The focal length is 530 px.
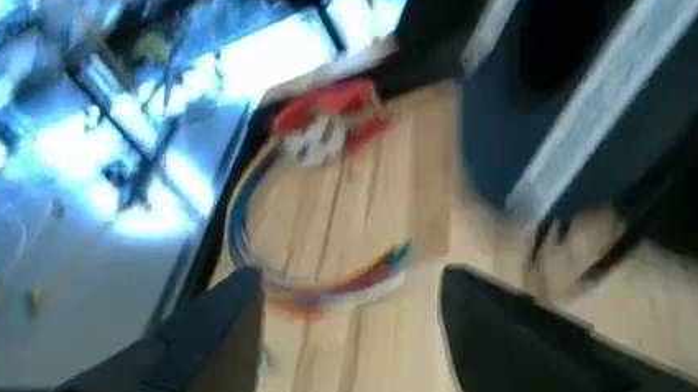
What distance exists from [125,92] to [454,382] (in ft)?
11.328

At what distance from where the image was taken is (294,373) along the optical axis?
1.457 ft

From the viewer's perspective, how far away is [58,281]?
2.610m

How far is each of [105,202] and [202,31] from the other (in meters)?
1.298

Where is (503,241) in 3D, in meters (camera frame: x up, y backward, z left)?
(-0.038, -0.447, -0.124)

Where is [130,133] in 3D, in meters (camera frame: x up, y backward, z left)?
(0.368, -3.026, 1.293)

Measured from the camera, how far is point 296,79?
855 mm

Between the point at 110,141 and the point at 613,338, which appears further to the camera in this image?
the point at 110,141

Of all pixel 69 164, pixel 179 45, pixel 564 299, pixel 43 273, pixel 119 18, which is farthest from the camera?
pixel 69 164

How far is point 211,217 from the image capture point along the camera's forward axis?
655 mm

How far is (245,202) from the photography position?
0.661 m

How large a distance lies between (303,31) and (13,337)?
7.737 ft

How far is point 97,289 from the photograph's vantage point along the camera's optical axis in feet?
7.793

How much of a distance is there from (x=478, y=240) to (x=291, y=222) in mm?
224

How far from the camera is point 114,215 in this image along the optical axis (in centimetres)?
286.6

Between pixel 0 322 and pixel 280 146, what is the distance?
2637 mm

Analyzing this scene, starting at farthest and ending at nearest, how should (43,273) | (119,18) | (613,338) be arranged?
(43,273)
(119,18)
(613,338)

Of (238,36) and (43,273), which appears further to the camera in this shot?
(238,36)

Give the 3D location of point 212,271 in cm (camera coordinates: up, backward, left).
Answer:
(-8.7, -59.5, 15.7)

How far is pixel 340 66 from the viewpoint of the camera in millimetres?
803

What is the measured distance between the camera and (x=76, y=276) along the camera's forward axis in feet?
8.435

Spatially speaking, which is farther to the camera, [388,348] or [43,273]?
[43,273]

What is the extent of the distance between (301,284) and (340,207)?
102 millimetres
